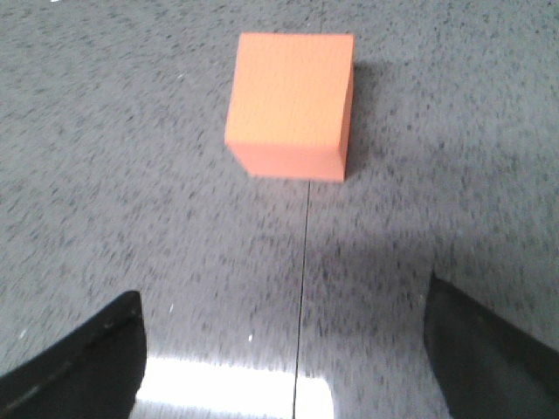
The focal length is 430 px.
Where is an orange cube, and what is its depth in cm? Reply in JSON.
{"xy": [290, 106], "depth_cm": 21.8}
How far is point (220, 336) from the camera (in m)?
0.257
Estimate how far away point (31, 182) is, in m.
0.301
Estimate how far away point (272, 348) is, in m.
0.251
